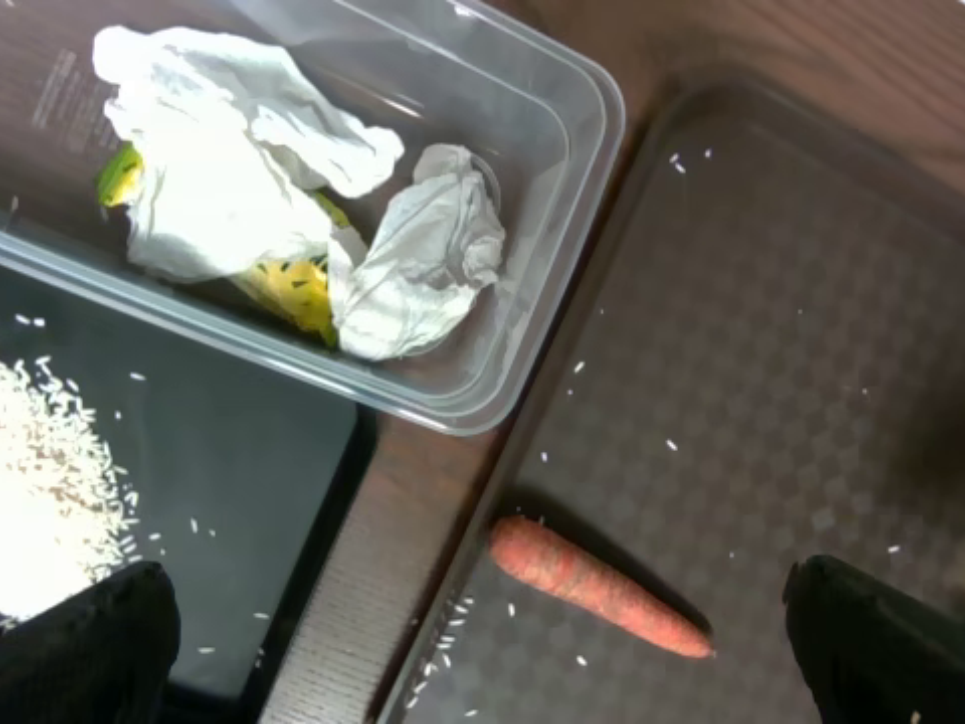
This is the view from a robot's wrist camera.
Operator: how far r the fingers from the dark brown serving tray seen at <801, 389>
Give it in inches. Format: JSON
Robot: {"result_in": 11.6}
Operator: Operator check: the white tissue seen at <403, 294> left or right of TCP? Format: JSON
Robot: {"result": "left"}
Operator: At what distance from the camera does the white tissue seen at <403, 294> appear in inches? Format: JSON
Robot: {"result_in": 10.2}
